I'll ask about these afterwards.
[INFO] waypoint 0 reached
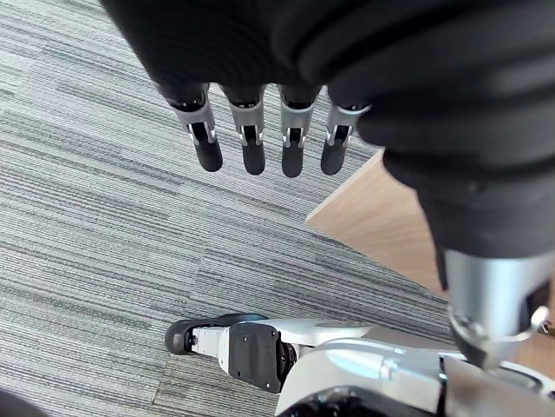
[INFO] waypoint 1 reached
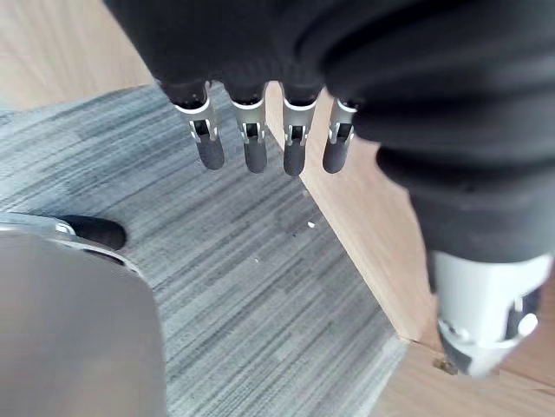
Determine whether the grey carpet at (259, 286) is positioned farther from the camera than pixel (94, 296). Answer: Yes
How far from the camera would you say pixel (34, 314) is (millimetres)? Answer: 127
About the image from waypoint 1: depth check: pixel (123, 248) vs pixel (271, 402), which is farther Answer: pixel (271, 402)
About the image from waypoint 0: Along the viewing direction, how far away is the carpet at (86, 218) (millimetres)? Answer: 505
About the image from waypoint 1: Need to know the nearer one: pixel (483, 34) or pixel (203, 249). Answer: pixel (483, 34)
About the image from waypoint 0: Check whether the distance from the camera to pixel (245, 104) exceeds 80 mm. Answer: Yes
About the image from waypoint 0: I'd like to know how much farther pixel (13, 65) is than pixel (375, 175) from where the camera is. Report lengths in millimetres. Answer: 275
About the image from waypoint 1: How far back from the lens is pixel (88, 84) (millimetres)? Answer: 447
